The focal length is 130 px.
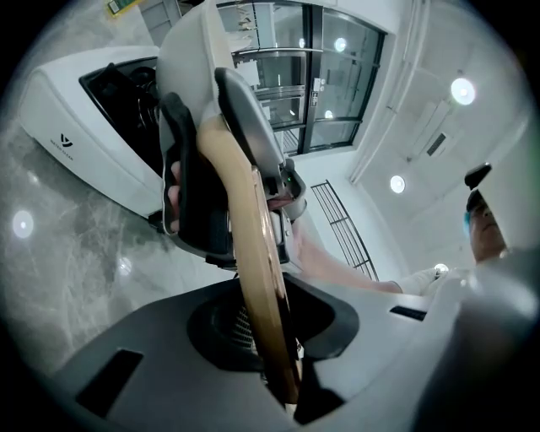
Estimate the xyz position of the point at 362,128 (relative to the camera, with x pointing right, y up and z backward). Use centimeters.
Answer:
(280.6, 258.4, -291.7)

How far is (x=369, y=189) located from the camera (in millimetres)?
3884

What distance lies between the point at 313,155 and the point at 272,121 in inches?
62.39

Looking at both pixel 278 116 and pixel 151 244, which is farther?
pixel 278 116

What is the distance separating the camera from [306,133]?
9.589ft

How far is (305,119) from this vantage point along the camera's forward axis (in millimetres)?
2573

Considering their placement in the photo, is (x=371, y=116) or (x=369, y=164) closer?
(x=371, y=116)

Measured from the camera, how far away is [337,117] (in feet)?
9.135

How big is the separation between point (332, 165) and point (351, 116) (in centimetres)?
166.9

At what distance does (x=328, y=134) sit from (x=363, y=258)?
384.7 centimetres

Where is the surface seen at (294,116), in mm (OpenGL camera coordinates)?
(587, 2244, -2495)

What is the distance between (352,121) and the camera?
282.9 centimetres

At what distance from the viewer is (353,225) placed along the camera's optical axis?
3.646 meters

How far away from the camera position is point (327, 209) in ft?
12.990

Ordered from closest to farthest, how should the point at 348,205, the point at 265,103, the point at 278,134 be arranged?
the point at 265,103, the point at 278,134, the point at 348,205

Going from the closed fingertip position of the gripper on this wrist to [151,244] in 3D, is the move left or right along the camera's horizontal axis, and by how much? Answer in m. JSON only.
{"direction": "left", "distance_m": 0.966}

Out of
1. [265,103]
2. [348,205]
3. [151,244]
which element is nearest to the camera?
[151,244]

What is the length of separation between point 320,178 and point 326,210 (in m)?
1.207

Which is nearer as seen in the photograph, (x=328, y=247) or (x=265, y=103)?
(x=265, y=103)

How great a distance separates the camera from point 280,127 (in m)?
2.649

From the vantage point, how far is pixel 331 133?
3.226 meters

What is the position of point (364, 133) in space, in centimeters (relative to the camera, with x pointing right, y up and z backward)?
(285.5, 240.8, -291.2)

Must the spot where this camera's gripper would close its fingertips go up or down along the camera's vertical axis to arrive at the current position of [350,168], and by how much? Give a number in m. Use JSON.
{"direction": "up", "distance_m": 1.783}

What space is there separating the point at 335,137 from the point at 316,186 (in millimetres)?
1782

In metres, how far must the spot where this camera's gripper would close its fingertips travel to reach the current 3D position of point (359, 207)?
4.964

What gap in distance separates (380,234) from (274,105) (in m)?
4.805

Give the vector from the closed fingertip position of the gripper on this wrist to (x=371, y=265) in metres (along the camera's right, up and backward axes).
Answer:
(3.043, -1.481, -2.950)
